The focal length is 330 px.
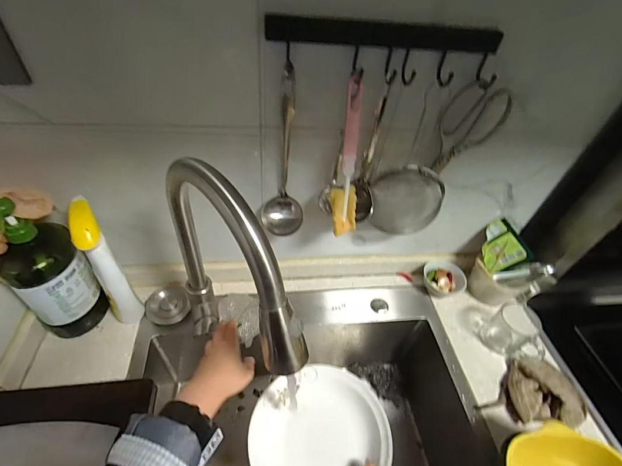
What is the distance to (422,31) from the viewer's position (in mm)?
411

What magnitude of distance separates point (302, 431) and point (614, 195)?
0.656 m

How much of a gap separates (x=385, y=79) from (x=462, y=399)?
0.532 meters

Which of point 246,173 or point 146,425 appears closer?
point 146,425

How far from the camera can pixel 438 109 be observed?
1.541 feet

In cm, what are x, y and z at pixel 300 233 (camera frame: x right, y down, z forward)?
(-2.0, 0.0, 66.5)

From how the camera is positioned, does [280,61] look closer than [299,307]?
Yes

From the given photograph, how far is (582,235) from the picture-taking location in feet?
2.093

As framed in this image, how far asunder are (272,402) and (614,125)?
2.298 feet

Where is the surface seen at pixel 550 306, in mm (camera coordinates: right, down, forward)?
(574, 177, 794)

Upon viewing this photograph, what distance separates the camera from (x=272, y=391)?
491mm

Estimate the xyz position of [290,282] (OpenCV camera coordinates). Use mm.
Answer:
(-44, 106, 695)

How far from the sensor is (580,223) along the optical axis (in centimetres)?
63.5

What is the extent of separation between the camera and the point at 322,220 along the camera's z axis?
0.664m

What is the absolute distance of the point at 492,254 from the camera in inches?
27.50

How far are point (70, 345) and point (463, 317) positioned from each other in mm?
745

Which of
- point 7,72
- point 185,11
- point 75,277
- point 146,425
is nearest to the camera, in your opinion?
point 146,425

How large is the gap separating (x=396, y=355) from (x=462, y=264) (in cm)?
26.2

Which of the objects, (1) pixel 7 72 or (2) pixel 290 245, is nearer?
(1) pixel 7 72

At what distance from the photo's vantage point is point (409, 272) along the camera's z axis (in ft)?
2.425

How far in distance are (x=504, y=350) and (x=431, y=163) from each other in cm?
38.8

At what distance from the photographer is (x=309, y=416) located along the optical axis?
49.5 cm

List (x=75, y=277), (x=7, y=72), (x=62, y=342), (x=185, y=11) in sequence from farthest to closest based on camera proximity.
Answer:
(x=185, y=11)
(x=62, y=342)
(x=75, y=277)
(x=7, y=72)
